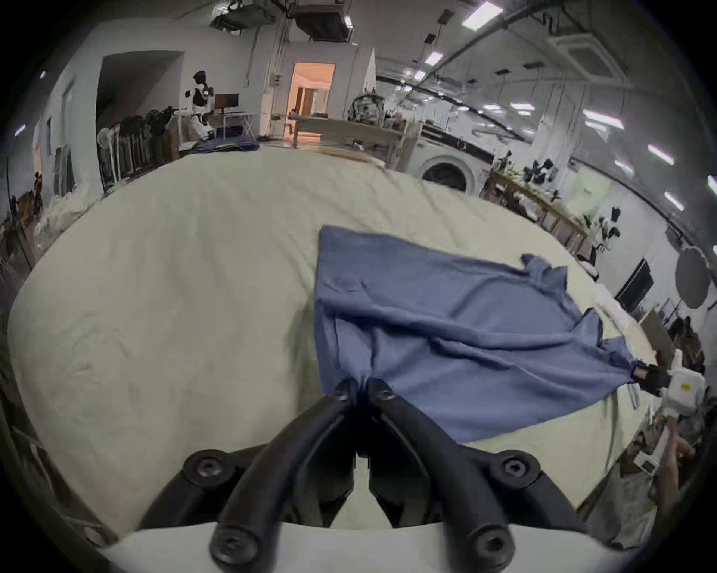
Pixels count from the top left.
Based on this photo, what's the distance between the surface at <456, 428> and the surface at <480, 247>? 42.5 cm
Of the surface at <456, 428> and the surface at <480, 247>, which one is farther from the camera? the surface at <480, 247>
Q: distance between the surface at <367, 210> and the surface at <247, 372>? 37.3 cm
